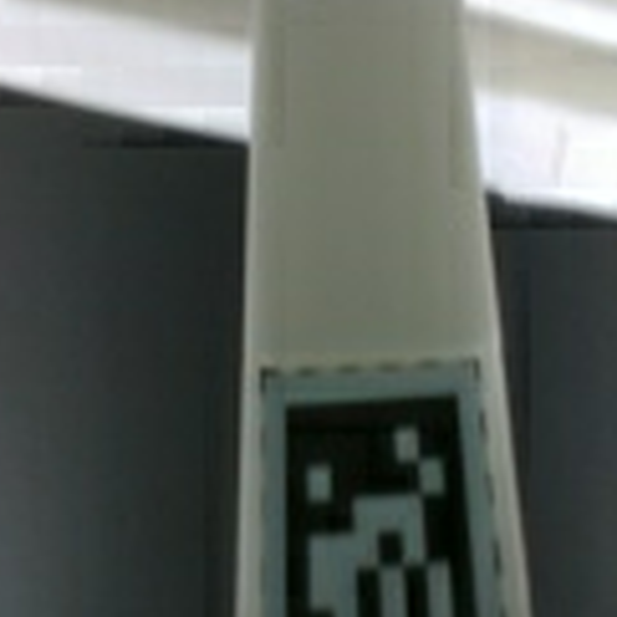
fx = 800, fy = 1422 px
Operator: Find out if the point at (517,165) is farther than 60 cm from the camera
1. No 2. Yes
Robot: 1. No
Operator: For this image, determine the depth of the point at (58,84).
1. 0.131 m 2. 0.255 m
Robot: 2. 0.255 m
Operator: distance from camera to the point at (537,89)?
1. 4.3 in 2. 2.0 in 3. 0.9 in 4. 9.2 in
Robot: 4. 9.2 in
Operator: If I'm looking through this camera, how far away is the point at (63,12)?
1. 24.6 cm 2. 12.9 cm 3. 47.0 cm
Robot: 1. 24.6 cm
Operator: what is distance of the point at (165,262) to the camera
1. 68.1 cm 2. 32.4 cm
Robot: 2. 32.4 cm
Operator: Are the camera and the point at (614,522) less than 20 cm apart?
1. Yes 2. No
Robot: 2. No
